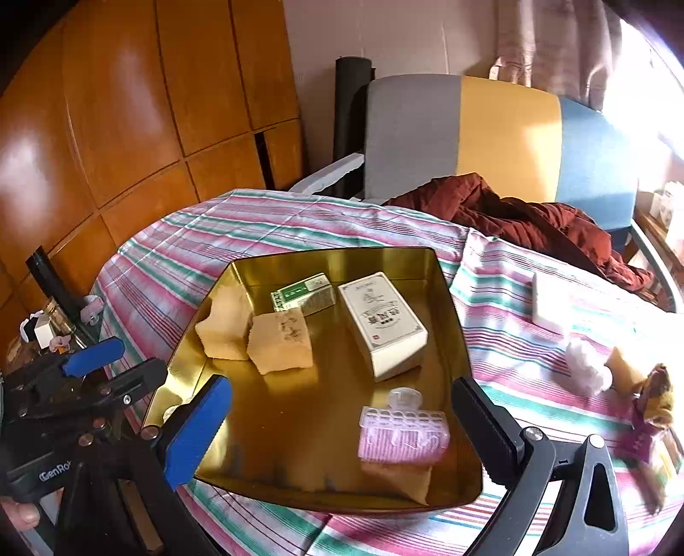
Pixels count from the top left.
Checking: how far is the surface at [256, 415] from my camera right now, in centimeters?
23.1 cm.
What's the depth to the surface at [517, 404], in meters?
0.198 m.
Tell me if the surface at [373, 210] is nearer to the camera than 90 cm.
Yes.
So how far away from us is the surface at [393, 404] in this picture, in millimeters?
194 mm.
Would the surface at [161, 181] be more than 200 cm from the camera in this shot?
No.
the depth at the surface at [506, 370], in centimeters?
22.7 cm.
